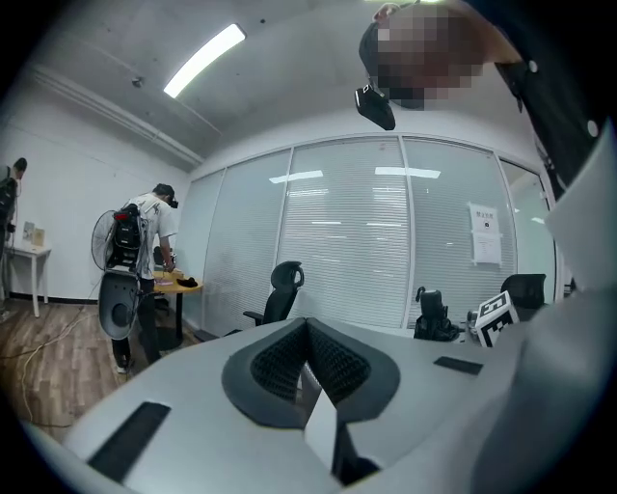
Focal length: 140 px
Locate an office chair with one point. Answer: column 431, row 316
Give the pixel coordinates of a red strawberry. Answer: can't see any red strawberry
